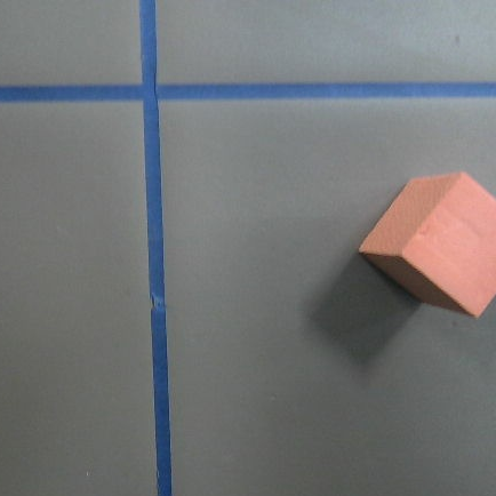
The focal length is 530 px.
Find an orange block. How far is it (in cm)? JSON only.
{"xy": [452, 239], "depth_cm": 30.2}
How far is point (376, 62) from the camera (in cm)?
34.6
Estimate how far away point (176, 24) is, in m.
0.33
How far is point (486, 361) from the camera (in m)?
0.37
